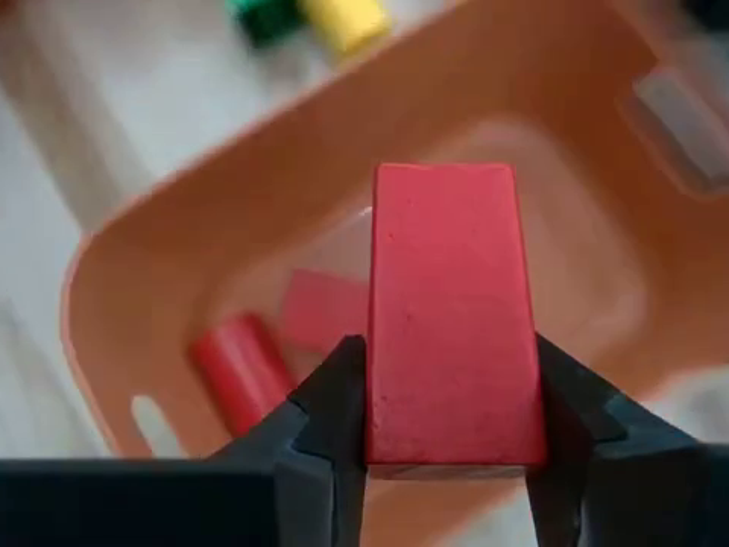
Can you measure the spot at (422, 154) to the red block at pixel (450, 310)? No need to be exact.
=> 14cm
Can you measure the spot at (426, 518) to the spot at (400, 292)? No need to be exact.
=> 12cm
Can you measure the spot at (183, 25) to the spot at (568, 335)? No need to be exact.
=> 24cm
